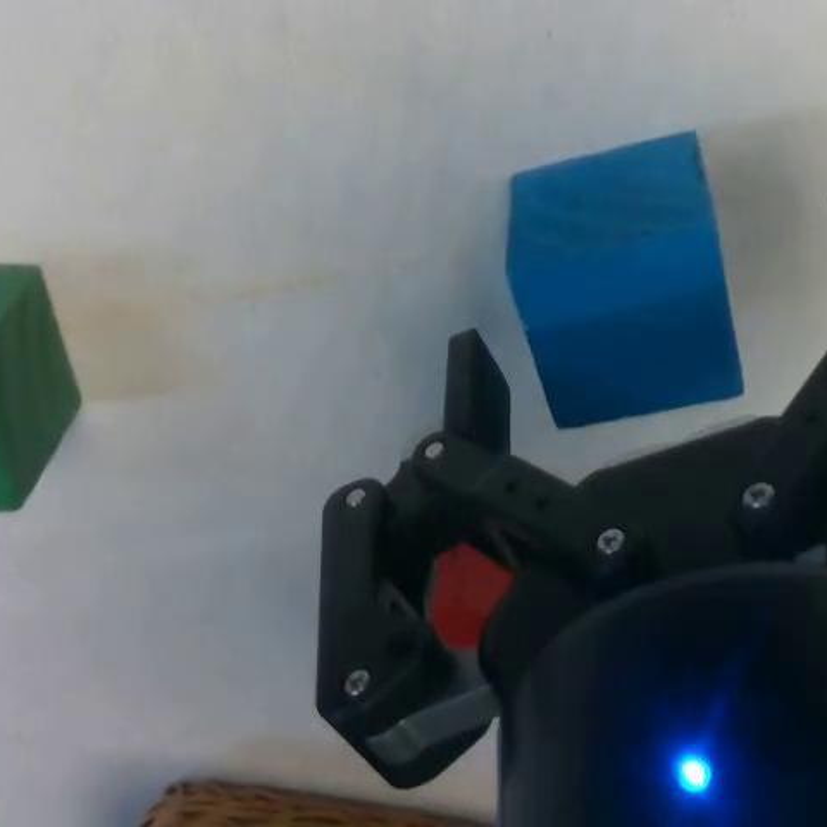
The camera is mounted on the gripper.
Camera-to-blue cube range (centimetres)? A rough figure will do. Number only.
24
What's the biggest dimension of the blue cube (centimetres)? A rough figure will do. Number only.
7
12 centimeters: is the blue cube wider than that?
no
